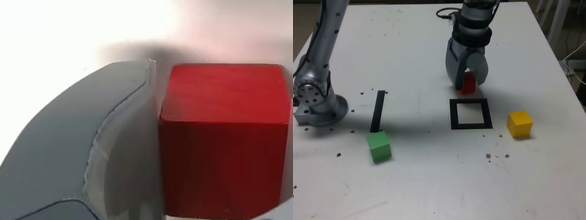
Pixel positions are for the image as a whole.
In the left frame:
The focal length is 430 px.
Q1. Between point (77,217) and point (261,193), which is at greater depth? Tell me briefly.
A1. Probably point (261,193).

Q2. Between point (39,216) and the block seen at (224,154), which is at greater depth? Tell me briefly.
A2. Probably the block seen at (224,154).

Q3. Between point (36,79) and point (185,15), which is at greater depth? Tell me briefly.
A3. Probably point (36,79).

